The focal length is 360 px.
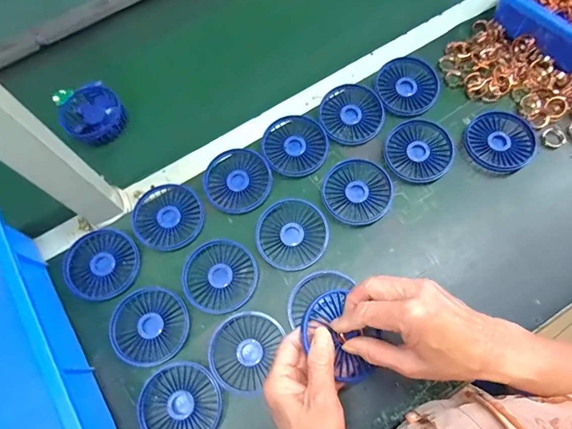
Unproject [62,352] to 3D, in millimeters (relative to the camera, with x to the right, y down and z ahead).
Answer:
(-229, 144, 374)

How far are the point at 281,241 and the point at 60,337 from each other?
261 millimetres

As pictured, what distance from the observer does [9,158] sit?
35.6 centimetres

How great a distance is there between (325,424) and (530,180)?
1.301 feet

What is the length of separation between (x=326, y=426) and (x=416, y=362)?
3.53 inches

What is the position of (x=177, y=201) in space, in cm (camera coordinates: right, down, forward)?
(-13.9, -1.4, 47.8)

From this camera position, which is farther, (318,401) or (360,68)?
(360,68)

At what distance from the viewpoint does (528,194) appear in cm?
45.3

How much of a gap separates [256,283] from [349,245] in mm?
124

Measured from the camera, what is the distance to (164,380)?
1.288 ft

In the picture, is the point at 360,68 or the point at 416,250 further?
the point at 360,68

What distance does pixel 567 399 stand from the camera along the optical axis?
25.8cm

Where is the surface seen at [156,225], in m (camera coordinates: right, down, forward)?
(-0.162, 0.016, 0.467)

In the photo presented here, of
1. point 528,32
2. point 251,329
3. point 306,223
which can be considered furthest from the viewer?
point 528,32

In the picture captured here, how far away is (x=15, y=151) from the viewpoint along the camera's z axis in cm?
35.4

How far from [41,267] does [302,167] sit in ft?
1.124

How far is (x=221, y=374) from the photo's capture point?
38.8cm

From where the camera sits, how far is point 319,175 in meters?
0.484

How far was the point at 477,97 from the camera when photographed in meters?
0.500

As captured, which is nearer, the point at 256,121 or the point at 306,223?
the point at 306,223

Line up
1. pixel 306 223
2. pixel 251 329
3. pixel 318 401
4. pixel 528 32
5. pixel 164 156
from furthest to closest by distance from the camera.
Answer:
pixel 164 156 → pixel 528 32 → pixel 306 223 → pixel 251 329 → pixel 318 401

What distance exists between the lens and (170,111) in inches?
36.45

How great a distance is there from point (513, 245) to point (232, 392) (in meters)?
0.375
